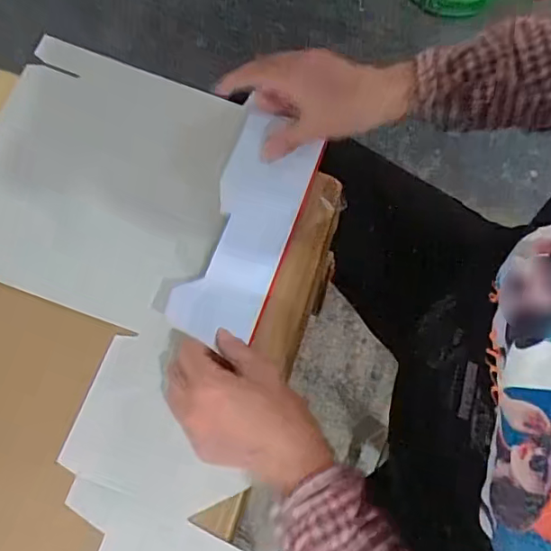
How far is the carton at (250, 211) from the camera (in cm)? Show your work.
Edge pixels: (279, 119), (186, 334)
Physical size ≈ 19.8 cm
Apparent size = √((279 - 186)² + (334 - 119)²) = 234 px
Focal length ≈ 540 px
Depth = focal length × physical size / apparent size = 540 × 19.8 / 234 = 45.7 cm
